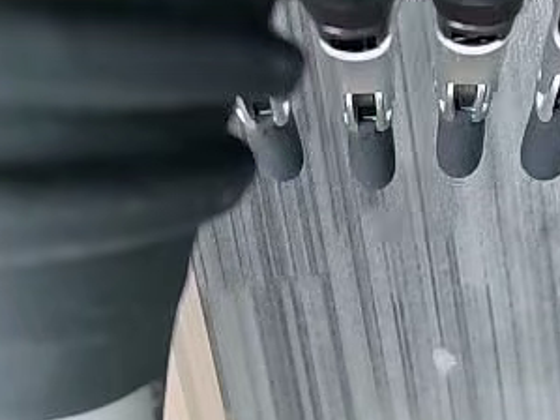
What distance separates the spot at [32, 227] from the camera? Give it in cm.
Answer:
5.1cm, roughly.
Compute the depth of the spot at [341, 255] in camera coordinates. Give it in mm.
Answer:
673mm.
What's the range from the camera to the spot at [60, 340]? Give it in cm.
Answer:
That's 5.6cm.
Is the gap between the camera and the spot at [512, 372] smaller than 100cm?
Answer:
Yes.
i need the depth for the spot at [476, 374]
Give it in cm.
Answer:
Depth: 59.2cm.
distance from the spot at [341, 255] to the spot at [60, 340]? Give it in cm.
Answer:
About 62.5cm apart.
